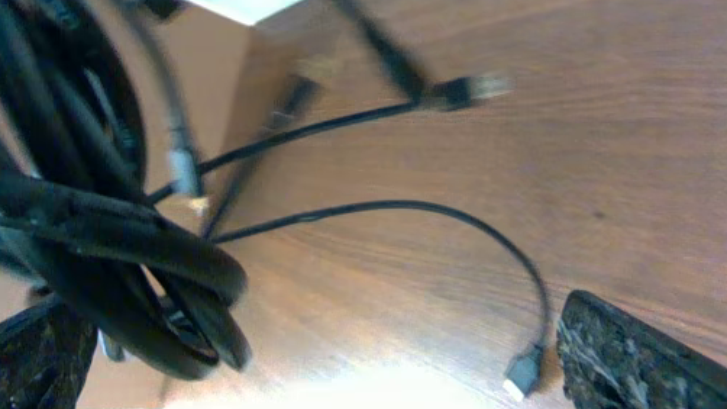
Input: In the wrist image, what vertical offset does the small plug at 523,374 have from the end effector's pointing axis, in cm? Answer in a sentence.
Output: You need 23.1 cm down.
Input: On which side, left or right, of the fingers is the small plug at 523,374? Answer in a sentence.
Output: The answer is right.
Input: How far forward must the end effector still travel before its fingertips come level with the small plug at 523,374, in cm? Answer in a sentence.
Output: I'd say 18.2 cm.
